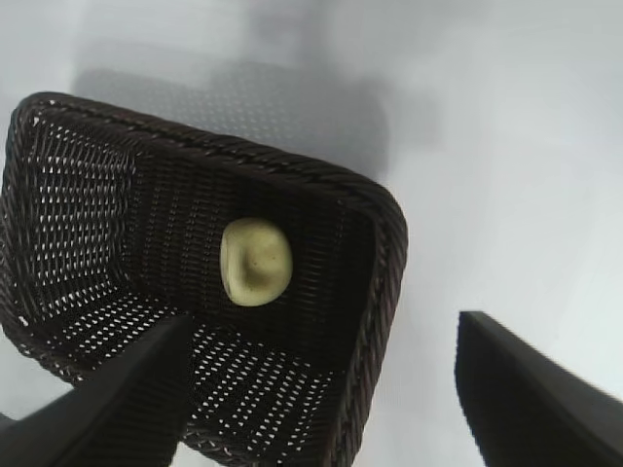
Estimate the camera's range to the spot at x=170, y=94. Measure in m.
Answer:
0.405 metres.
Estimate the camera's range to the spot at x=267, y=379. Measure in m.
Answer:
0.344 metres.
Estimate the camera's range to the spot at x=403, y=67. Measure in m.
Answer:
0.342 metres.
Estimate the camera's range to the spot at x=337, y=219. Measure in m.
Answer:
0.352 metres.
